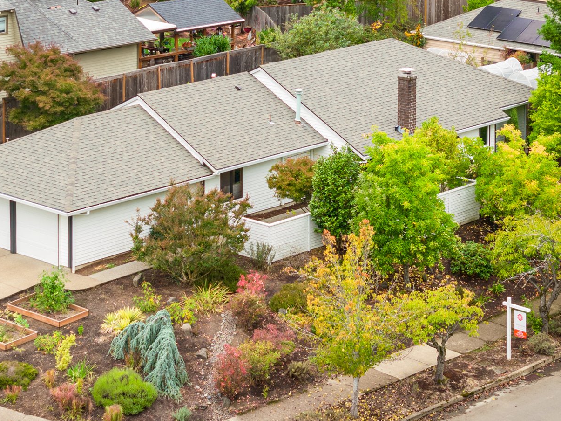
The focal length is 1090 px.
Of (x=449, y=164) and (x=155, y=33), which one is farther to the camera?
(x=155, y=33)

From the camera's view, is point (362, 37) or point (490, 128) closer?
point (490, 128)

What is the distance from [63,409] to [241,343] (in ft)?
15.8

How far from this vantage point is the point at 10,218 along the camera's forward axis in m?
31.1

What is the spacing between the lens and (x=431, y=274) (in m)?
30.6

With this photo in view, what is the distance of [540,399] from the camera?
24.8 m

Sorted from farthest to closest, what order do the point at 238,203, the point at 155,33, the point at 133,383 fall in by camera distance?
the point at 155,33 → the point at 238,203 → the point at 133,383

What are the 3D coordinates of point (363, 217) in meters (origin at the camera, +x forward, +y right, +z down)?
(28.35, 2.16, 0.19)

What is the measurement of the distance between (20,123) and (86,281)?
1023cm

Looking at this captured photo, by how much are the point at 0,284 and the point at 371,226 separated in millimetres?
10160

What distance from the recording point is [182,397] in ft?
77.2

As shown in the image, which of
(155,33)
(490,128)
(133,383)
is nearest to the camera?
(133,383)

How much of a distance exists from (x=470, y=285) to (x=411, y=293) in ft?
14.5

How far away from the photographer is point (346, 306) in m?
22.5

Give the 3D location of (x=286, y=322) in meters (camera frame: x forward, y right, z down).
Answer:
(25.48, 0.13, 2.62)

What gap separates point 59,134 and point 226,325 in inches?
367

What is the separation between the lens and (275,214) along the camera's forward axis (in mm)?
34420

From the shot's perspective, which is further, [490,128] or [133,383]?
[490,128]

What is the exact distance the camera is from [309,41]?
152 feet

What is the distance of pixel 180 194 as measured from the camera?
28.9 metres

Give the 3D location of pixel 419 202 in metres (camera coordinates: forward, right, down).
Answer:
(27.74, 3.54, -0.21)

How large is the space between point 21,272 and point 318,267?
407 inches

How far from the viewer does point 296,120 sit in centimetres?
3628
